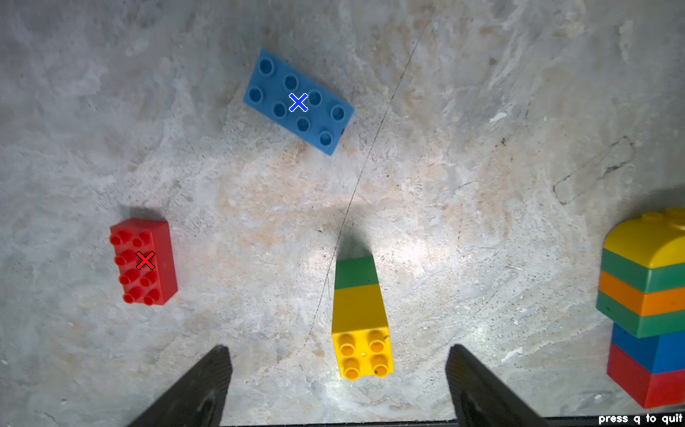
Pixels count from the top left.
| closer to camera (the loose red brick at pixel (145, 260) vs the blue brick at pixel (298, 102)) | blue brick |
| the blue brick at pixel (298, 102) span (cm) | 6.3 |
